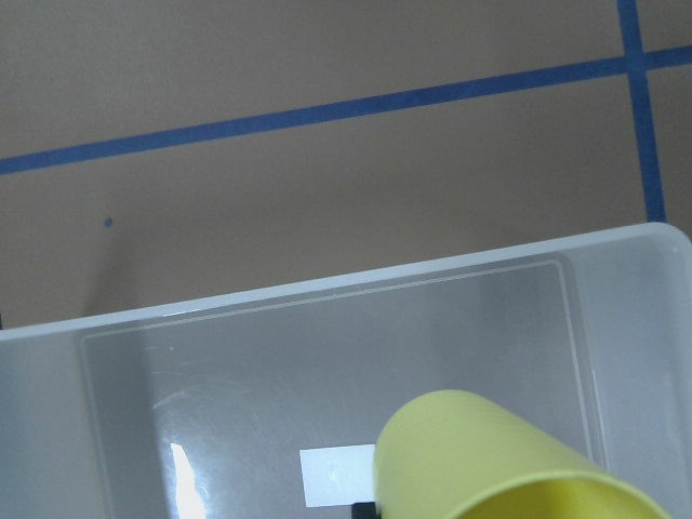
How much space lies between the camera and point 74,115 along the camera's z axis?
0.311 metres

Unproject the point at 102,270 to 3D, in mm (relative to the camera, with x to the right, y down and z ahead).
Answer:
(-152, 5, 312)

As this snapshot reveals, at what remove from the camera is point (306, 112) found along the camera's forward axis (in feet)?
0.973

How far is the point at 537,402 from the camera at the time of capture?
288mm

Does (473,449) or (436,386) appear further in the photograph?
(436,386)

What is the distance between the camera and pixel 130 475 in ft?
1.025

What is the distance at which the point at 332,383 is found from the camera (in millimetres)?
299

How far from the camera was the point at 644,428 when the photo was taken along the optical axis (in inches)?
11.16

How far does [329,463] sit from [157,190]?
195mm

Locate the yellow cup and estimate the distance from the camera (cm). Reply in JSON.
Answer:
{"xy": [487, 453], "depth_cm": 14.9}

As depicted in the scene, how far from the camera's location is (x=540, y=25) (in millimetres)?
282

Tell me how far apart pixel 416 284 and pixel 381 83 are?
11.8cm

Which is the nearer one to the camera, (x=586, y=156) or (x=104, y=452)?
(x=586, y=156)

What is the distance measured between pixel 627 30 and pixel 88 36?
0.317 meters

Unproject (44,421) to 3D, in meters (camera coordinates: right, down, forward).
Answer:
(-0.185, 0.098, 0.308)

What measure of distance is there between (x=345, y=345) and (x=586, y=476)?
0.157 metres

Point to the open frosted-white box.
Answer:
(323, 292)

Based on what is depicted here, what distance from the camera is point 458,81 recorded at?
288mm

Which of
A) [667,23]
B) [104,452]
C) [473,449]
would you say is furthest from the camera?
[104,452]
